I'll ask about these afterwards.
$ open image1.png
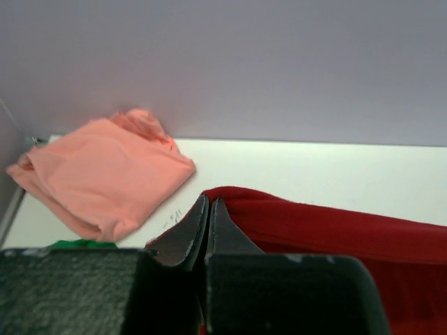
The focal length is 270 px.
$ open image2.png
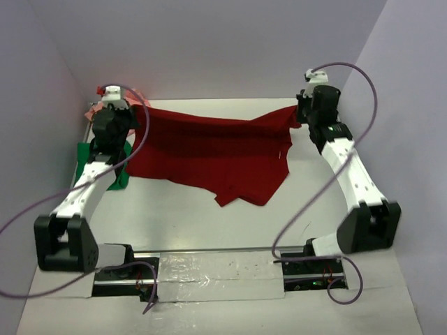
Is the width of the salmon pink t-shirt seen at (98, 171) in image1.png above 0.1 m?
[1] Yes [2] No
1
